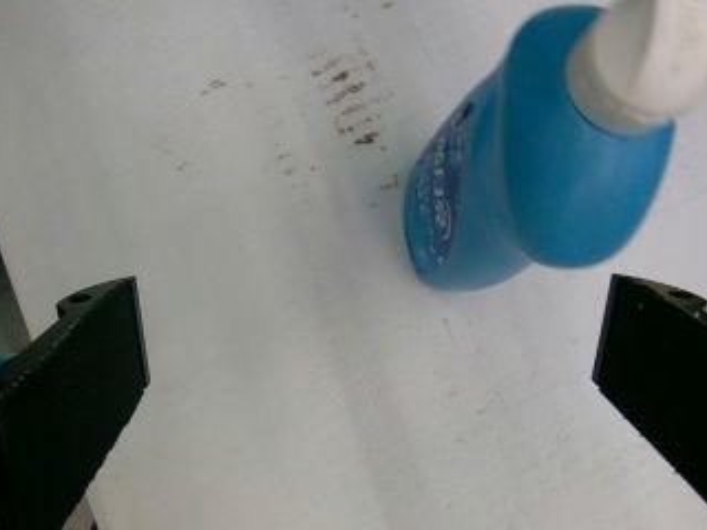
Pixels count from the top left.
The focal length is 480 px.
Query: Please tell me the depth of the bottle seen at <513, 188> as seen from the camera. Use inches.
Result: Roughly 6.1 in.
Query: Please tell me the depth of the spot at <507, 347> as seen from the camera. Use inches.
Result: Roughly 12.0 in.
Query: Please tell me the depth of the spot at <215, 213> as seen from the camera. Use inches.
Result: Roughly 11.7 in.
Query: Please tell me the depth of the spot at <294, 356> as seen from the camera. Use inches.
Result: Roughly 11.5 in.
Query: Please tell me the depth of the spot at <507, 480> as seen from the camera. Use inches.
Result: Roughly 11.7 in.
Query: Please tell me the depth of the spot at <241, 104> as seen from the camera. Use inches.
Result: Roughly 12.0 in.
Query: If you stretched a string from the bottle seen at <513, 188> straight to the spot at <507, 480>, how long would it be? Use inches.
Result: Roughly 8.4 in.
